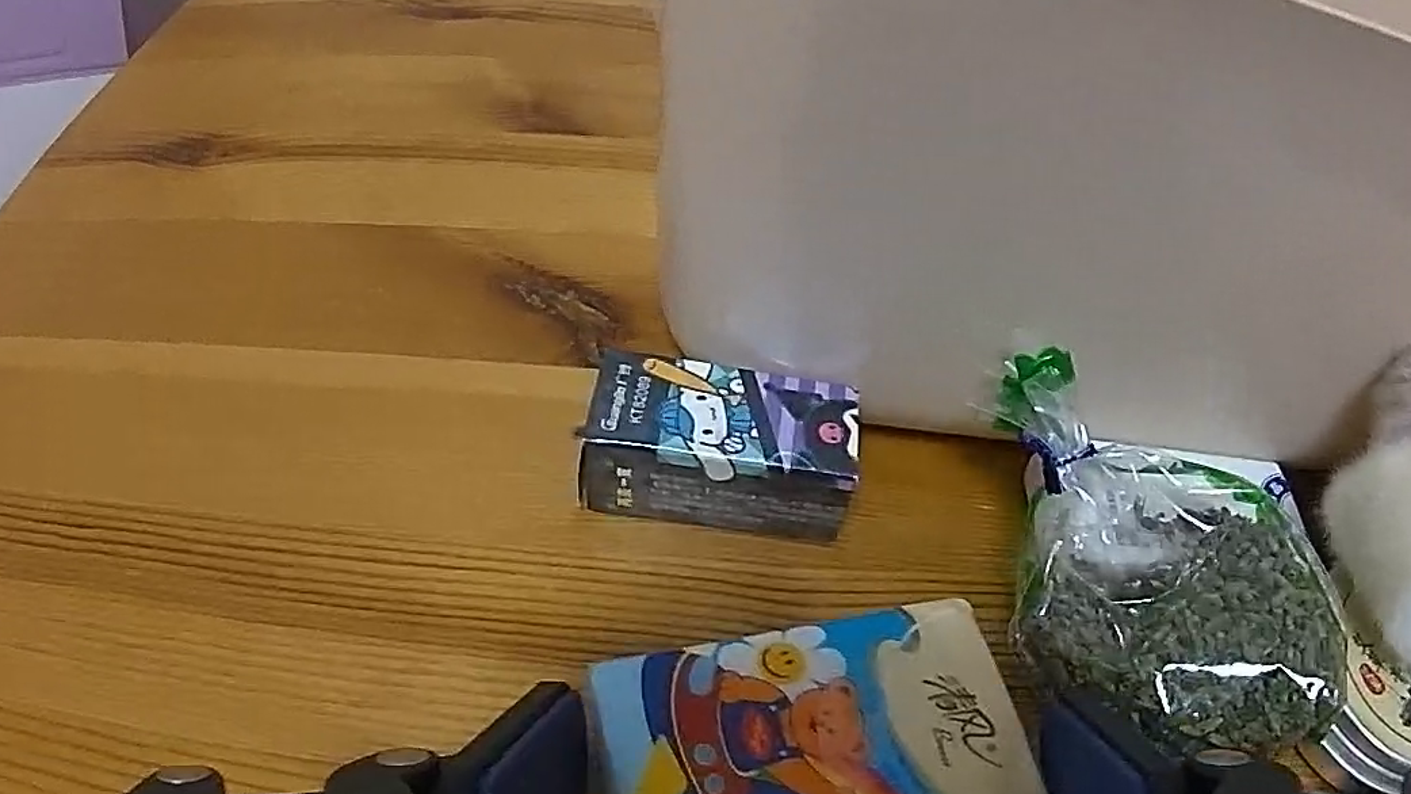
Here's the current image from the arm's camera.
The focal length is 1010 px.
the small dark carton near [680, 438] grip opening (m) = 0.030
the small dark carton near [680, 438] actual length (m) = 0.050
measured depth of the beige plastic bin near [1025, 52] (m) = 0.136
the floral box near [807, 779] z distance from camera (m) = 0.135
